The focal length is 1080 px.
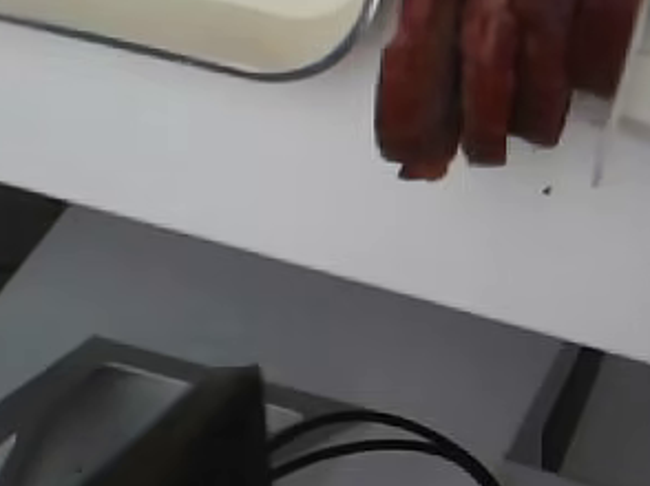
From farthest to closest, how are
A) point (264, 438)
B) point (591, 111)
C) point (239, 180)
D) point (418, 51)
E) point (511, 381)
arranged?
point (511, 381)
point (239, 180)
point (591, 111)
point (418, 51)
point (264, 438)

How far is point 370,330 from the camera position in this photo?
1.934ft

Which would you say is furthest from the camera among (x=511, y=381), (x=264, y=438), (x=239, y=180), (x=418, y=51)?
(x=511, y=381)

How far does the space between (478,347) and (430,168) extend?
1.195 ft

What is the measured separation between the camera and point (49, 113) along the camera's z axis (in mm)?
319

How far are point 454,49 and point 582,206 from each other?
82 millimetres

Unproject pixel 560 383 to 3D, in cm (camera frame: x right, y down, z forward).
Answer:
(12.8, 7.7, 58.5)

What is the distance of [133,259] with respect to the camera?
643mm

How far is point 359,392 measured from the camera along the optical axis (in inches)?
21.89

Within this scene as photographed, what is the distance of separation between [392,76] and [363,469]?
1.163 feet

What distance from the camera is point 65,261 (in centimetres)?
64.4

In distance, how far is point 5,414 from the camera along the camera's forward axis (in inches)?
18.93

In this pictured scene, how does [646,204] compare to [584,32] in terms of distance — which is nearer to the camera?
[584,32]

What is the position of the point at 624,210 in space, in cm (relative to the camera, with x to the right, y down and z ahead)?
(7.5, -0.8, 26.6)

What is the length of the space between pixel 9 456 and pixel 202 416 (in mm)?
386

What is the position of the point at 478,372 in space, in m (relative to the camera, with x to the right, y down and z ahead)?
(0.080, 0.068, 0.564)

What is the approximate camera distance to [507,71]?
0.204 metres

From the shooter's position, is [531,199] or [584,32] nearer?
[584,32]

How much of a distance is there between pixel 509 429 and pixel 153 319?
7.89 inches

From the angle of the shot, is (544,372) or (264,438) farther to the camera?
(544,372)

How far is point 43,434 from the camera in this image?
50.4 centimetres

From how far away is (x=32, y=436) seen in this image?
1.604 ft

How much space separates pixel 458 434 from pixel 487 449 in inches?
0.65
